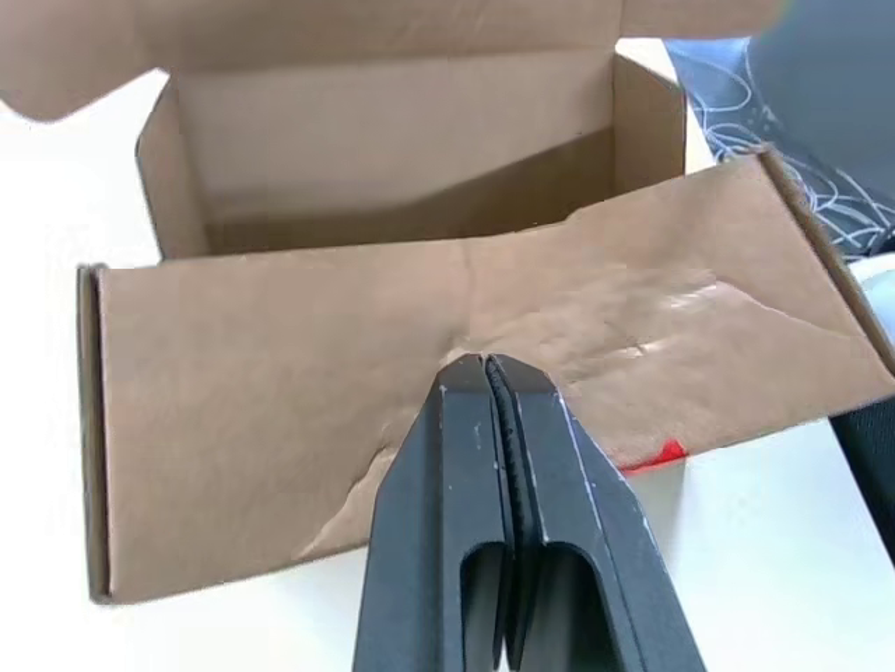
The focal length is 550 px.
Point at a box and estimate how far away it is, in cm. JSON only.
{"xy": [249, 412], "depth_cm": 10.2}
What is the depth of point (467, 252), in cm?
12.6
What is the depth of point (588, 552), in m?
0.057
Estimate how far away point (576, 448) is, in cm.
6.8
